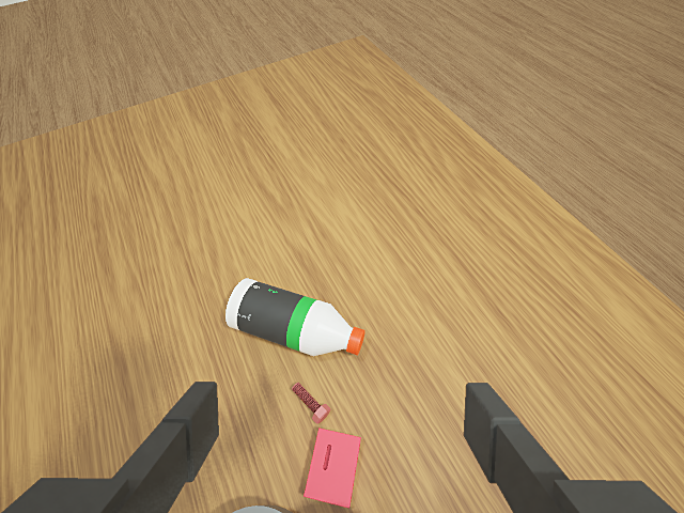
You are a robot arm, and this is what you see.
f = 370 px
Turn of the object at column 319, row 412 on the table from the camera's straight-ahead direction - 42 degrees
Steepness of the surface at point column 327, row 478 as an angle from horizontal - 0 degrees
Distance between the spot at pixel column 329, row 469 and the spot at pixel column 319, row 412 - 2.2 in
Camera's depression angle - 56 degrees
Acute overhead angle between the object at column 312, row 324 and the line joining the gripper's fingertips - 20 degrees
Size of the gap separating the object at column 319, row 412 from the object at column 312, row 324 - 1.3 in
